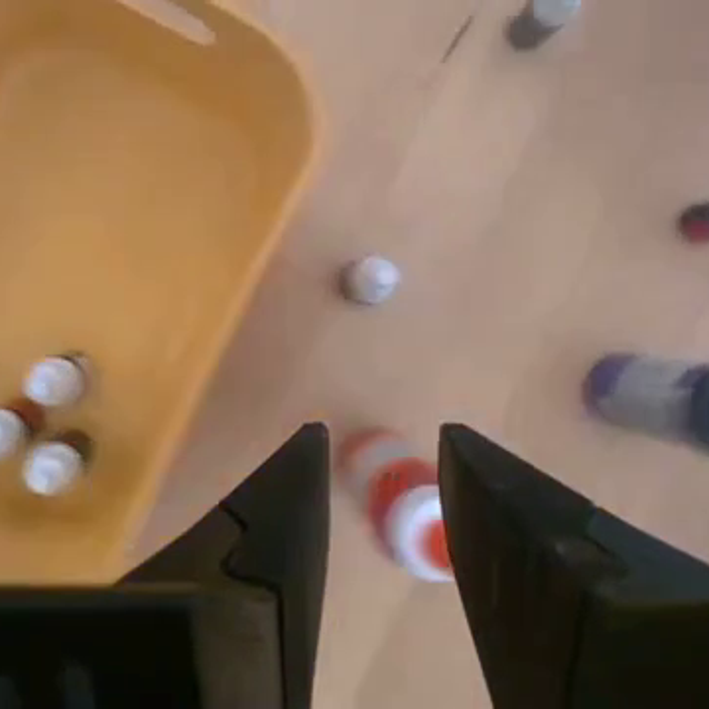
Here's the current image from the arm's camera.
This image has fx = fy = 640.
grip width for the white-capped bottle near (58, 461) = 1.9 centimeters
